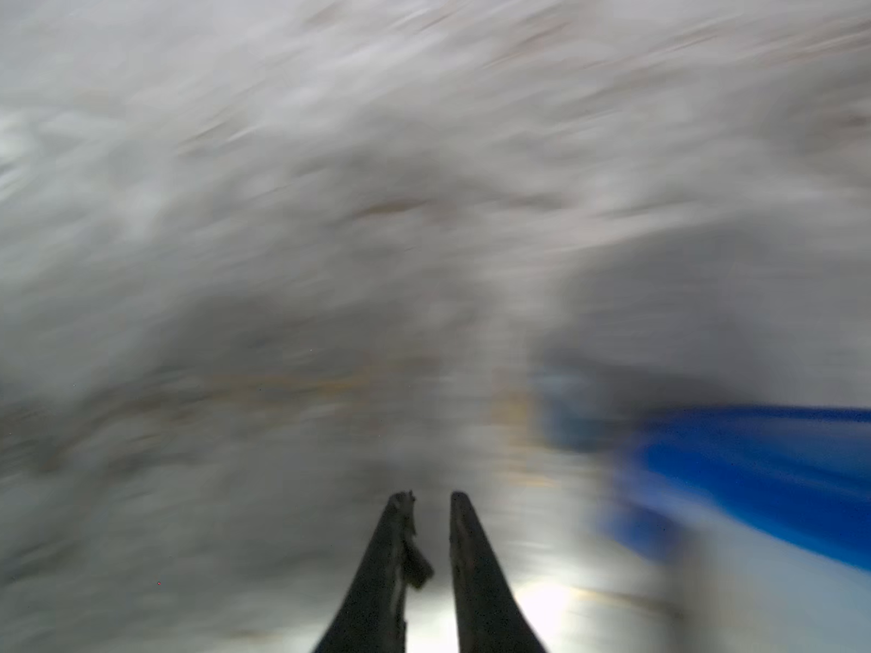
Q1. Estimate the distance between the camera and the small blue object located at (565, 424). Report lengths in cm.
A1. 12.3 cm

